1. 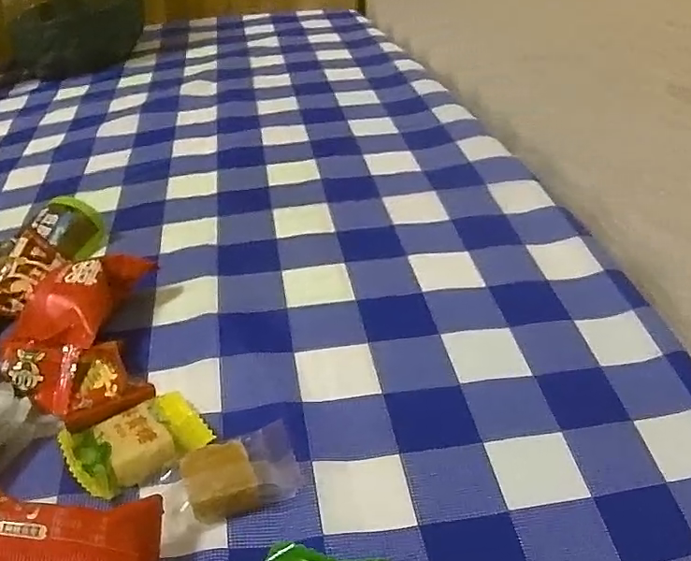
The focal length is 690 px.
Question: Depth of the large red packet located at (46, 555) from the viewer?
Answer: ~15.5 centimeters

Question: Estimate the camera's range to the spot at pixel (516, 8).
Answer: ~38.0 centimeters

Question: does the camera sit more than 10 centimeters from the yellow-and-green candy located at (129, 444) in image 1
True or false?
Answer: true

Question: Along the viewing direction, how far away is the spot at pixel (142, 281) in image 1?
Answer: ~30.6 centimeters

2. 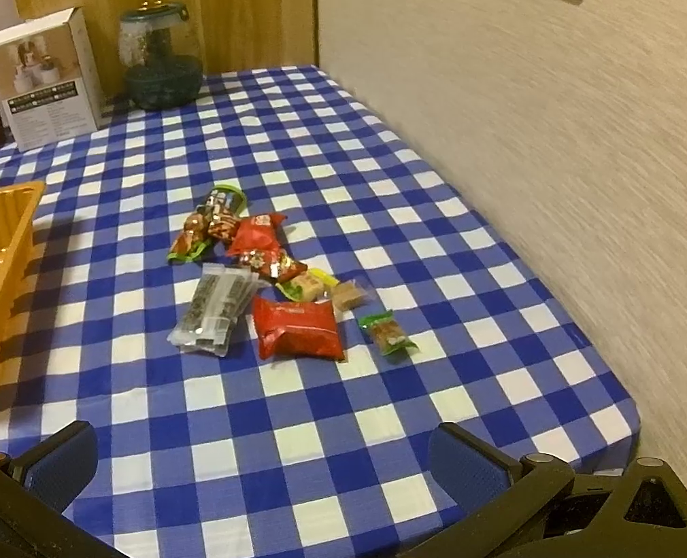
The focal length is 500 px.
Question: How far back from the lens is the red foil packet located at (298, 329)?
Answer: ~36.4 centimeters

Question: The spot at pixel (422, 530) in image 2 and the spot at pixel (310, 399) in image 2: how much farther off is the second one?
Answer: ~7.2 centimeters

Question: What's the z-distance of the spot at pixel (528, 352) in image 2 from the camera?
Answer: ~38.5 centimeters

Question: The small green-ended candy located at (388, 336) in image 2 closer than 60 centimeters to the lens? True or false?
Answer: true

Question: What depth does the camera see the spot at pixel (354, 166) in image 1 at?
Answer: ~39.2 centimeters

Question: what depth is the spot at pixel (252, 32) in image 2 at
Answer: ~82.6 centimeters

